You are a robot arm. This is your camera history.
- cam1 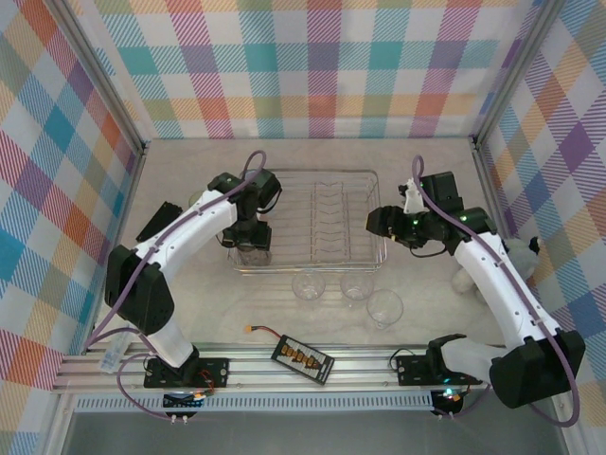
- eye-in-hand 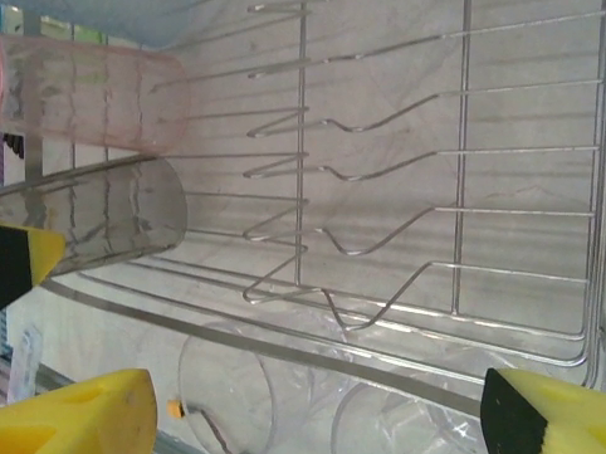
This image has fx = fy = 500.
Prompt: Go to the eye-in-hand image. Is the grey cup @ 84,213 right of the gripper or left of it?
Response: left

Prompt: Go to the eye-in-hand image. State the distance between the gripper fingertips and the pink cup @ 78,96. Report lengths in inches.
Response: 12

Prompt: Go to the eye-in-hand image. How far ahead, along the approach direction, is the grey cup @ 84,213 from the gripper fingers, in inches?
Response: 10

